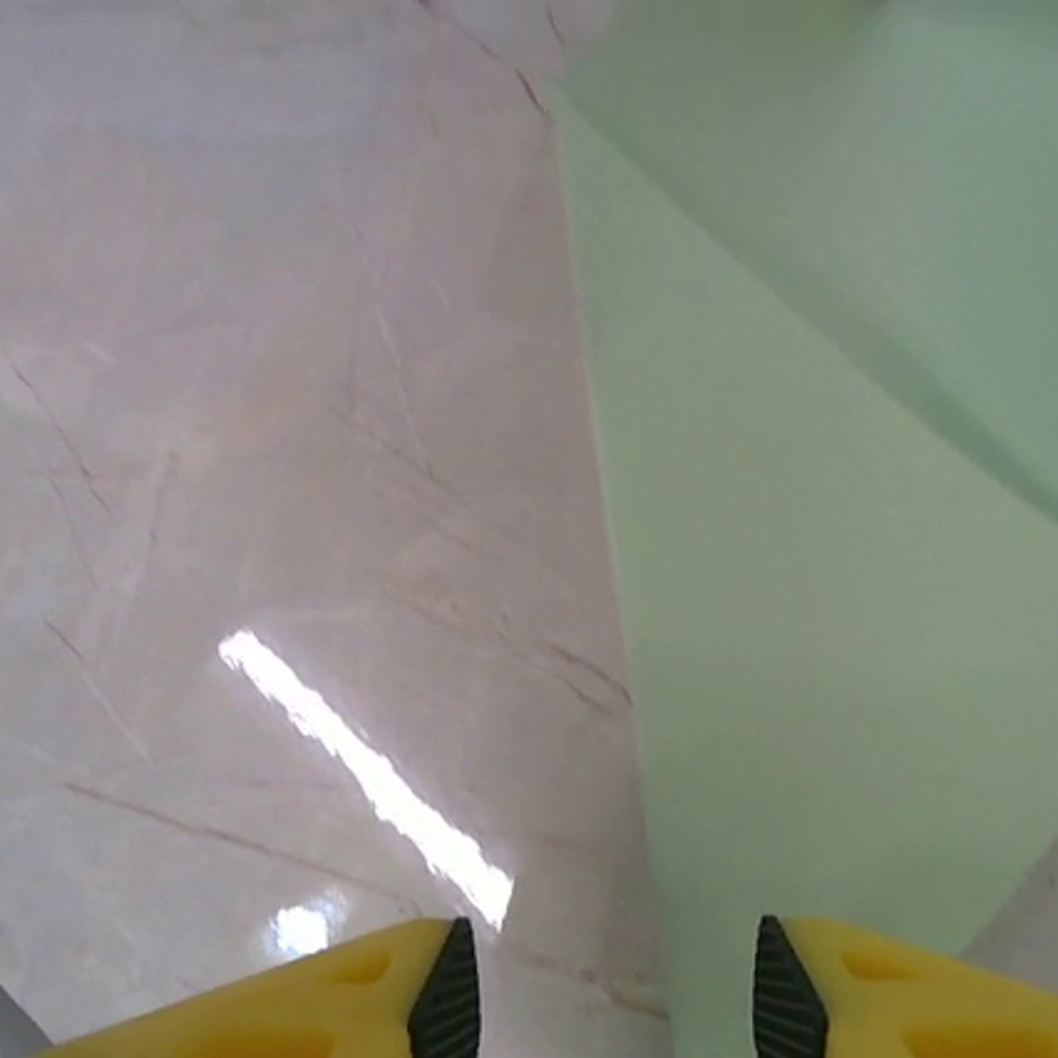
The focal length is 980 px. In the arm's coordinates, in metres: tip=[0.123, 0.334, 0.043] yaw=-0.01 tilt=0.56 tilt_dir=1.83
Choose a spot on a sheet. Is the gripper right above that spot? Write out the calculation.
Sheet: at (860, 624)
Where the gripper would land: (658, 890)
Offset right in the picture ~ 0.027 m
Offset up in the picture ~ 0.033 m
Picture right, in the arm's axes = (cos(yaw), sin(yaw)) = (cos(-0.01), sin(-0.01)) = (1.000, -0.010)
Picture up, in the arm's axes = (-sin(yaw), cos(yaw)) = (0.010, 1.000)
Move = offset right * picture right + offset up * picture up = 0.027 * (1.000, -0.010) + 0.033 * (0.010, 1.000) = (0.027, 0.033) m
New position = tip + move = (0.123, 0.334) + (0.027, 0.033) = (0.150, 0.367) m
Distance to move = sqrt(0.027**2 + 0.033**2) = 0.043 m
Lined up (within 0.02 m)? 0.043 >= 0.02, so no
